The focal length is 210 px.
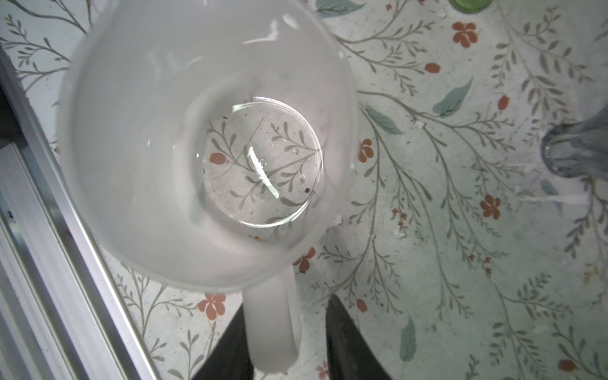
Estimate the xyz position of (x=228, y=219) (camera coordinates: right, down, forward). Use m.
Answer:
(-0.042, 0.020, 0.138)

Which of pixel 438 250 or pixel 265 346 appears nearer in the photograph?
pixel 265 346

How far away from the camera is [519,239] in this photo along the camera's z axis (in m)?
0.134

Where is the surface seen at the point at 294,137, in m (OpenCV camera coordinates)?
(0.001, -0.029, 0.138)

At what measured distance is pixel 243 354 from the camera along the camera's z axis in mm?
67

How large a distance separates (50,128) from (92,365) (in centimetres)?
14.9

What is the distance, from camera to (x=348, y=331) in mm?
71

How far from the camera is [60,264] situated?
14.0 centimetres

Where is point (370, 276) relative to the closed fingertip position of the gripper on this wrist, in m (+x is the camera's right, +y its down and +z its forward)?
(0.050, 0.004, 0.041)

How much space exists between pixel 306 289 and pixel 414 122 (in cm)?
12.2

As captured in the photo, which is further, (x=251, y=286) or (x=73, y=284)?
(x=73, y=284)

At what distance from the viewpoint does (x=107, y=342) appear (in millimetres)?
139

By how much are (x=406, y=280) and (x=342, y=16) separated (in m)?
0.164

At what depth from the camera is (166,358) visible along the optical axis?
0.137 m

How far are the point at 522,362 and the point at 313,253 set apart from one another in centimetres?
14.3

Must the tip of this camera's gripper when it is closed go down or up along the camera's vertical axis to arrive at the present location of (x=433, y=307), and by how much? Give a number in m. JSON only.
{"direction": "down", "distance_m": 0.021}

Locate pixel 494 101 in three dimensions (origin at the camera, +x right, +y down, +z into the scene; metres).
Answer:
(0.129, -0.050, 0.136)

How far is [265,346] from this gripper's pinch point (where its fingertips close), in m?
0.029

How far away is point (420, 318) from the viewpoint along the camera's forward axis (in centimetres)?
13.4

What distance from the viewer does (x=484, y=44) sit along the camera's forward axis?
13.7cm

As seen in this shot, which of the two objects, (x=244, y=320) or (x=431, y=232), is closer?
(x=244, y=320)

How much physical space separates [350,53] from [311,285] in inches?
5.58

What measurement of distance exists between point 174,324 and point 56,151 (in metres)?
0.132

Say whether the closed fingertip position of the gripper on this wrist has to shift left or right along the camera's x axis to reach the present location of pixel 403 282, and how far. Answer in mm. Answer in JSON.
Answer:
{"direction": "right", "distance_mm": 71}

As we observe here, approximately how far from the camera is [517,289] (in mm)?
133
